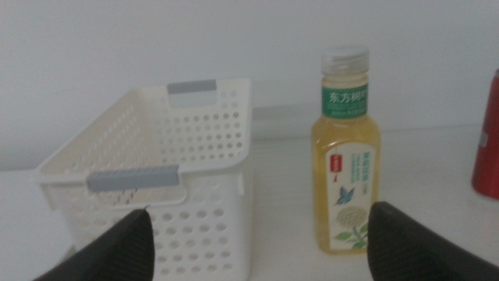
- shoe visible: No.
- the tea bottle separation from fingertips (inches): 8.1
